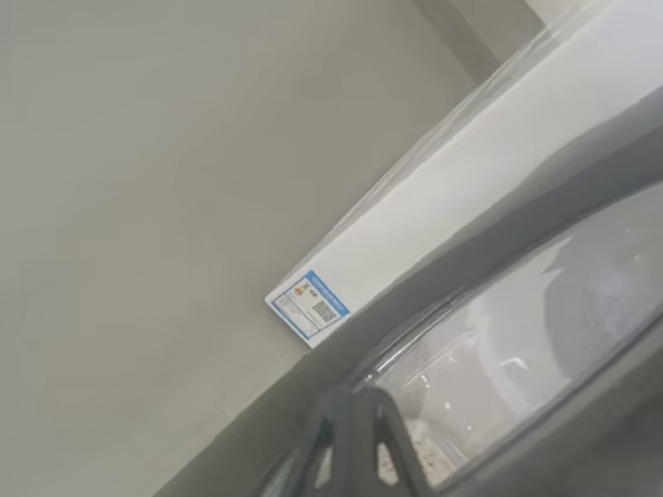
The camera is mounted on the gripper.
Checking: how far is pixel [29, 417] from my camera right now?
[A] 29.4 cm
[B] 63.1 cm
[B]
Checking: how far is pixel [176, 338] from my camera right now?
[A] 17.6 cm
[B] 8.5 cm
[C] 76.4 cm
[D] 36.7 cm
[C]
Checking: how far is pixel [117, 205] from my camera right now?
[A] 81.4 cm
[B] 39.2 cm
[A]
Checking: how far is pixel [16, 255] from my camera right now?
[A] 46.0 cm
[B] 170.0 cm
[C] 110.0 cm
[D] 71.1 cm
[D]
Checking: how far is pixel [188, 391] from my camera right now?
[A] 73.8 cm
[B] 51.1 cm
[A]
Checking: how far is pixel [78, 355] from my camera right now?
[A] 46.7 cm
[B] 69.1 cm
[B]
